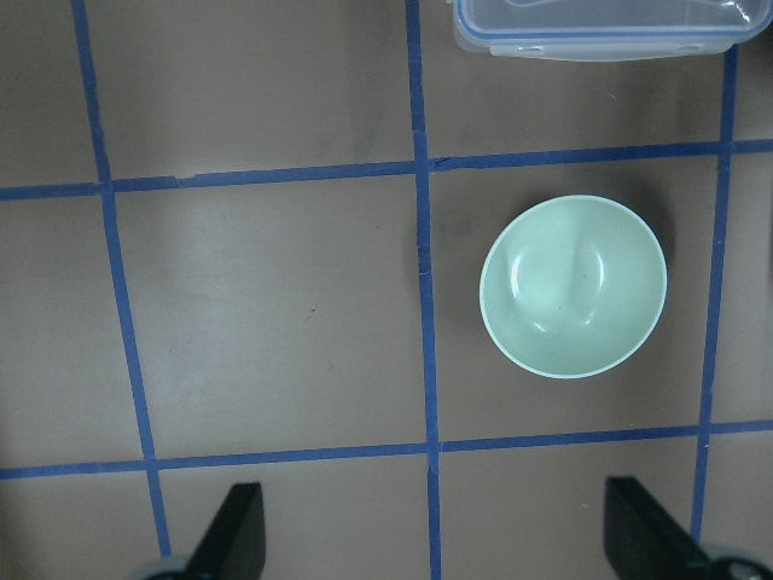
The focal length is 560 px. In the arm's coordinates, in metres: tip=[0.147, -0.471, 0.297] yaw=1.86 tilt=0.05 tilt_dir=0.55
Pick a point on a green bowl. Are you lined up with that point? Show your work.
Green bowl: pixel (573, 278)
Going straight down, the gripper lands at: (399, 302)
Offset right in the image ≈ 0.139 m
Offset up in the image ≈ 0.017 m
Image right, in the arm's axes = (cos(yaw), sin(yaw)) = (cos(1.86), sin(1.86)) = (-0.285, 0.958)
Image up, in the arm's axes = (-sin(yaw), cos(yaw)) = (-0.958, -0.285)
Move = offset right × image right + offset up × image up = 0.139 × (-0.285, 0.958) + 0.017 × (-0.958, -0.285) = (-0.056, 0.128) m
Goal = tip + move = (0.147, -0.471) + (-0.056, 0.128) = (0.091, -0.343) m
Length of the move = √((-0.056)² + 0.128²) = 0.140 m
Lined up (within 0.02 m)? 0.140 ≥ 0.02, so no
